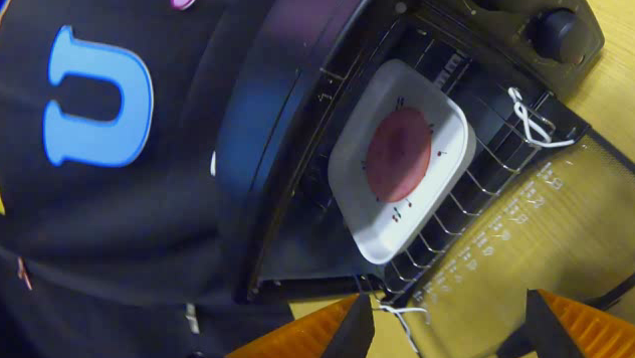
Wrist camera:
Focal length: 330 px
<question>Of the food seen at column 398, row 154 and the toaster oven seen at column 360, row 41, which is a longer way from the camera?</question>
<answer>the food</answer>
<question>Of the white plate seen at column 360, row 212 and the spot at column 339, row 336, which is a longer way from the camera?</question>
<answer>the white plate seen at column 360, row 212</answer>
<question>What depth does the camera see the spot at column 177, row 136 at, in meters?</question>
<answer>0.738 m</answer>
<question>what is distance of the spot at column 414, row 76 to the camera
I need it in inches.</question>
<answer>9.2 in</answer>
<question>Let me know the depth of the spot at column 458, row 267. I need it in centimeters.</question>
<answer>26.8 cm</answer>
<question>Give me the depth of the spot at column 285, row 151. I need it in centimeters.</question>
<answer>15.8 cm</answer>
